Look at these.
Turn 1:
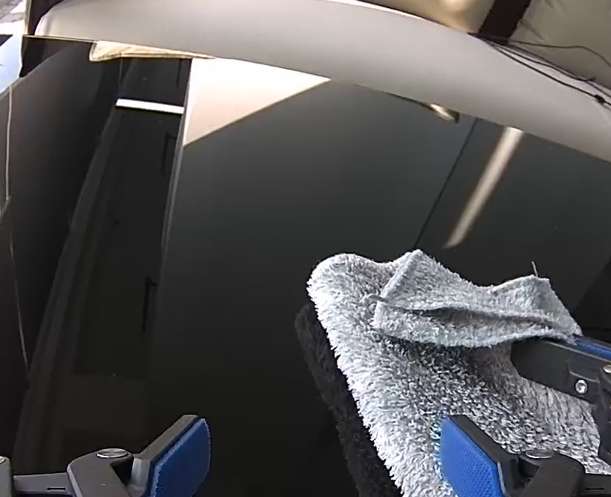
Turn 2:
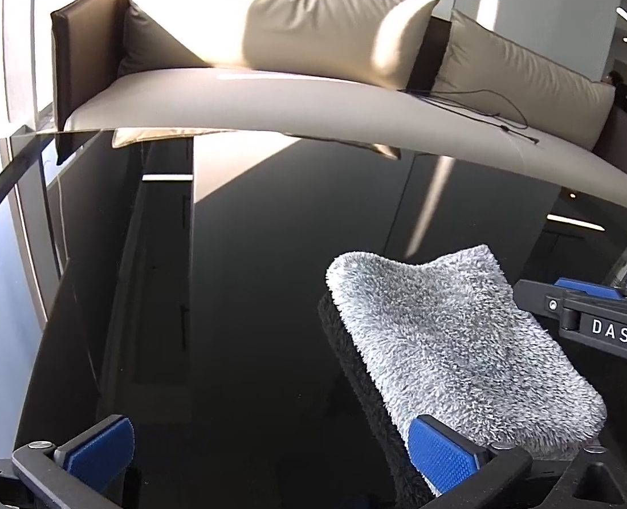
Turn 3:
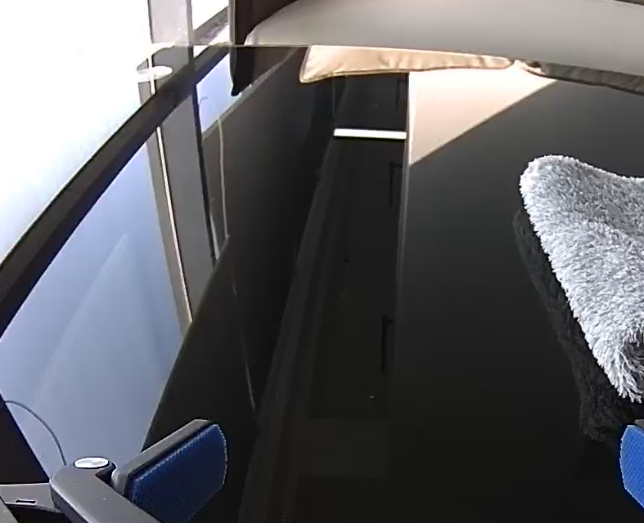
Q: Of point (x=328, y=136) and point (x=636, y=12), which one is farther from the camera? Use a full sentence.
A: Between point (x=636, y=12) and point (x=328, y=136), the one lying at greater depth is point (x=636, y=12).
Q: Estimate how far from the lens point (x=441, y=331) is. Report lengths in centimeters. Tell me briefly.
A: In camera coordinates, point (x=441, y=331) has a depth of 23.4 cm.
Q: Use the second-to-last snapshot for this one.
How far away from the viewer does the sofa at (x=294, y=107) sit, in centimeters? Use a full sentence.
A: The camera sees the sofa at (x=294, y=107) at a depth of 82.5 cm.
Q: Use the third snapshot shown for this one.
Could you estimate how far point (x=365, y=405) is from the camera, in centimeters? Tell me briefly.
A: The camera sees point (x=365, y=405) at a depth of 20.6 cm.
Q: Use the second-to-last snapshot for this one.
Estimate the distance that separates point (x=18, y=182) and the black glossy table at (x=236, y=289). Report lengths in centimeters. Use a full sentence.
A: From point (x=18, y=182) to the black glossy table at (x=236, y=289) it is 25.3 cm.
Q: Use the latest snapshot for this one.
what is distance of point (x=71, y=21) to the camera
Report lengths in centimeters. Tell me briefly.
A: The distance from the camera to point (x=71, y=21) is 150.1 cm.
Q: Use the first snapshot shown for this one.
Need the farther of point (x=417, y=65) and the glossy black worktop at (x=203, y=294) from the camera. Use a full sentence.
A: Given point (x=417, y=65) and the glossy black worktop at (x=203, y=294), the farther one from the lens is point (x=417, y=65).
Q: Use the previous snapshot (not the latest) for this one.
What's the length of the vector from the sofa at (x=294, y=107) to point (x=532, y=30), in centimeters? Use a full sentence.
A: Between the sofa at (x=294, y=107) and point (x=532, y=30), the distance is 139.7 cm.
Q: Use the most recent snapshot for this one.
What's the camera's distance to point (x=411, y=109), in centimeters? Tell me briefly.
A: Measured from the camera, point (x=411, y=109) is 42.0 cm away.
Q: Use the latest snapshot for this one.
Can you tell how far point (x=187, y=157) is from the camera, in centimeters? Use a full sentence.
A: The estimated depth of point (x=187, y=157) from the camera is 36.8 cm.
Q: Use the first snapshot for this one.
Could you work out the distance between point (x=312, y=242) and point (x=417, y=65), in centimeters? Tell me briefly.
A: Point (x=312, y=242) and point (x=417, y=65) sit about 64.9 cm from each other.
